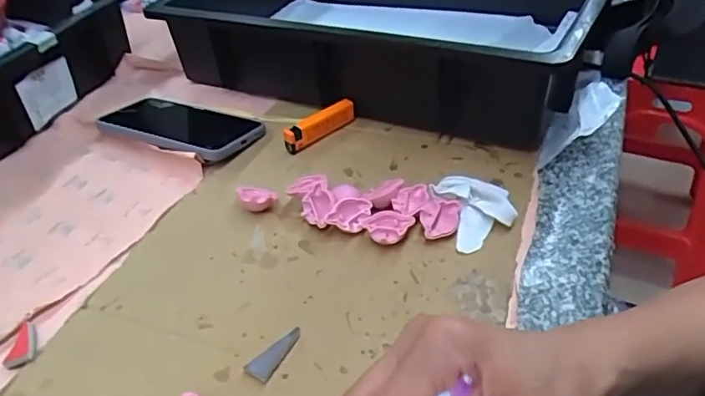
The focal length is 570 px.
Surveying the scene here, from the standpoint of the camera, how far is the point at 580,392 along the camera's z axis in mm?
234

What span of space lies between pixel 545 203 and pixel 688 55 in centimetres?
88.1

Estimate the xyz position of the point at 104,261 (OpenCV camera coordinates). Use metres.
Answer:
(-0.190, 0.048, 0.434)

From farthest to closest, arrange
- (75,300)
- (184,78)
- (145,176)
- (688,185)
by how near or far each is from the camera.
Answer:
1. (688,185)
2. (184,78)
3. (145,176)
4. (75,300)

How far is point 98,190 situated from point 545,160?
0.398 m

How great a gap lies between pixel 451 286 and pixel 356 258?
7.3cm

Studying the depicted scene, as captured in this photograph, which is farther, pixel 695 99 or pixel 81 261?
pixel 695 99

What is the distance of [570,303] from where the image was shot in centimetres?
38.2

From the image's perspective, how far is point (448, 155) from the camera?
1.685 ft

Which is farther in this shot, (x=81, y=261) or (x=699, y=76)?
(x=699, y=76)

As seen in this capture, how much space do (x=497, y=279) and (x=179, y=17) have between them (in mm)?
394

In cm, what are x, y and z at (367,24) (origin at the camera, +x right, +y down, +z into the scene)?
(2.3, -25.9, 84.4)

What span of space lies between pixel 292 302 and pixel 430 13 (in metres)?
0.527

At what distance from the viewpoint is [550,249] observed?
0.422 metres

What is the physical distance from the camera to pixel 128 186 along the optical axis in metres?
0.502

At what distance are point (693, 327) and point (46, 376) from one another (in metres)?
0.372

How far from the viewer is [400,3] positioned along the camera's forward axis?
2.505 ft

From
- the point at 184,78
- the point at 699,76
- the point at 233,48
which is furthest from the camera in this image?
the point at 699,76

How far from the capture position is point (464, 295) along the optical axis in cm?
38.3

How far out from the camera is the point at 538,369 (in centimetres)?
22.7

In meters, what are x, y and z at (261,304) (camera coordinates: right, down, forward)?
(-0.062, 0.072, 0.385)

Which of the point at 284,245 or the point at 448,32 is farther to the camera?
the point at 448,32

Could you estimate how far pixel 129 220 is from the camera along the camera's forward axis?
0.467m
